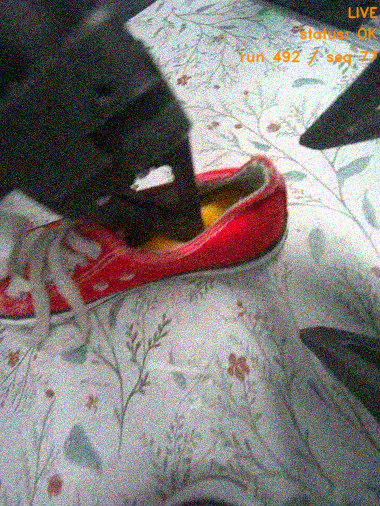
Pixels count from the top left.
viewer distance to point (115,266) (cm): 12.6
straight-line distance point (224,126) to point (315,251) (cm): 14.9
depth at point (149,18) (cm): 34.0
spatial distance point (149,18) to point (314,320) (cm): 50.8
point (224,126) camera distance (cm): 20.9
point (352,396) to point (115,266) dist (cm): 14.0
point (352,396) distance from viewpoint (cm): 11.8
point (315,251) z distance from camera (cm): 14.6
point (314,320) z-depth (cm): 13.4
